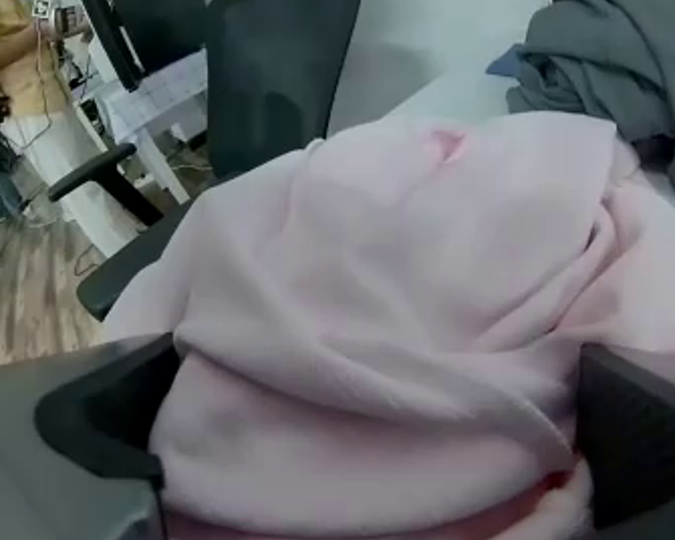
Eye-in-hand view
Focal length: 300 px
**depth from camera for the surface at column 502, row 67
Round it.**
0.32 m

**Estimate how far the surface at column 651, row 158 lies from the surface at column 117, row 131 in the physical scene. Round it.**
1.41 m

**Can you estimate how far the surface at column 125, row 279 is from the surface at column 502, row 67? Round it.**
0.53 m

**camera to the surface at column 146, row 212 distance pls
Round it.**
0.79 m

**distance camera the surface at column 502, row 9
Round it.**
0.40 m

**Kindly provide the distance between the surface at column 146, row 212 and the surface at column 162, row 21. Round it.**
0.81 m

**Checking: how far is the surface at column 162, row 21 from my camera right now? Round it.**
0.87 m

